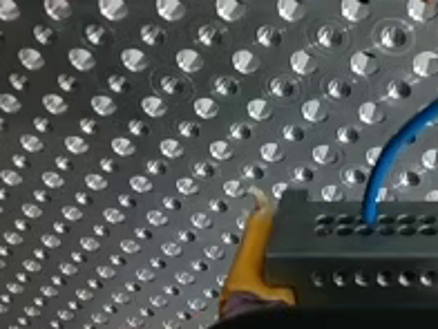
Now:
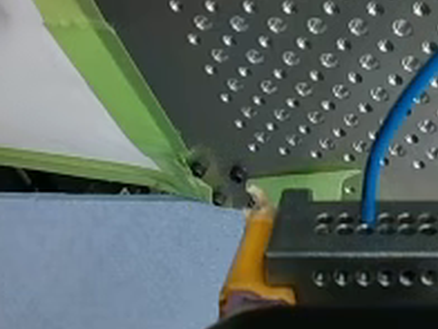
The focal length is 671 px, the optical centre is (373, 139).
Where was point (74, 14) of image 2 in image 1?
out of view
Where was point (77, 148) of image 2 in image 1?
out of view
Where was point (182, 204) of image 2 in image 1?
out of view
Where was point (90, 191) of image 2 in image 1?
out of view
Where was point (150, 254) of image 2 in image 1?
out of view
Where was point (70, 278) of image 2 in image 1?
out of view
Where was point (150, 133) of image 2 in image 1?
out of view
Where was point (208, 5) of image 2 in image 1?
out of view
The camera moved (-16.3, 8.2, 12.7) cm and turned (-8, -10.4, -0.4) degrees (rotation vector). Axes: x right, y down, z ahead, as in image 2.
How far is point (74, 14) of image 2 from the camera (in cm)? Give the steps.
In image 1: out of view, so can't triangulate
Depth: about 34.6 cm
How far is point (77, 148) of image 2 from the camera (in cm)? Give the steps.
In image 1: out of view, so can't triangulate
Depth: about 46.7 cm
